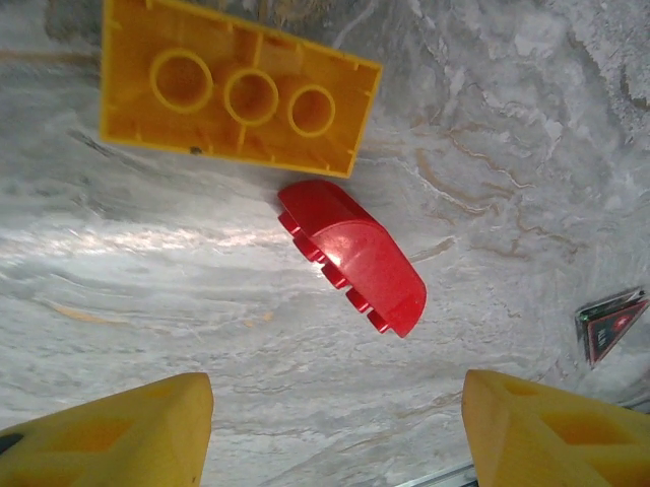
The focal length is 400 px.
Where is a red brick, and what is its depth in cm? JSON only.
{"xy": [350, 254], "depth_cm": 12.1}
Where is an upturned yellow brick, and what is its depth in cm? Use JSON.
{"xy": [234, 91], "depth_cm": 9.8}
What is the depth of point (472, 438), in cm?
8.8
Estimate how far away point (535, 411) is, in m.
0.069
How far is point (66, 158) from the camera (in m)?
0.106
